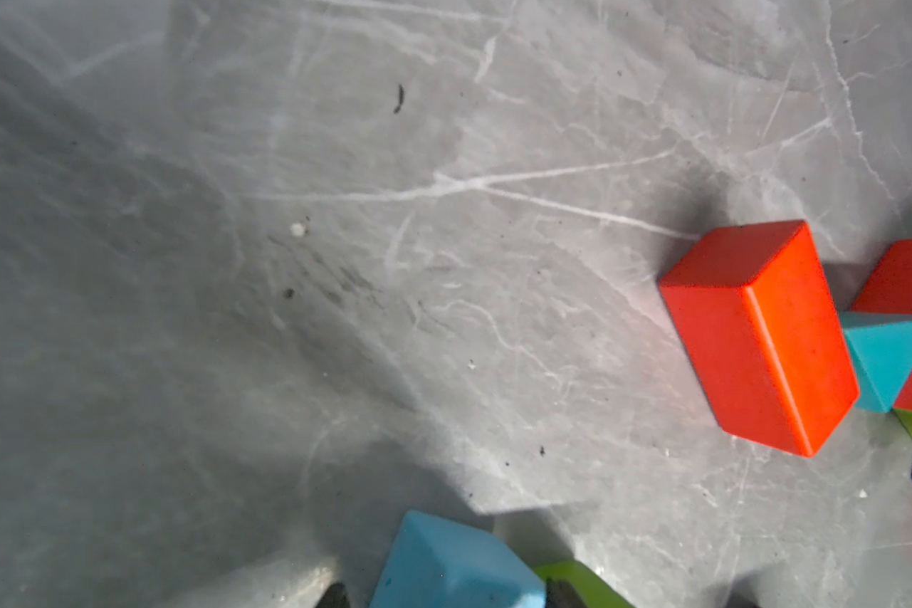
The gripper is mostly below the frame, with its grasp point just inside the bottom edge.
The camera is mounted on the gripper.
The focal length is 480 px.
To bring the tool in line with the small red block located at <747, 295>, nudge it right.
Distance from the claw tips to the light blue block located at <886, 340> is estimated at 153 mm.
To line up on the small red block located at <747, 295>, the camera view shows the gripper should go up.
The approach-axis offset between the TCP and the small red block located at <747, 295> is 53 mm.
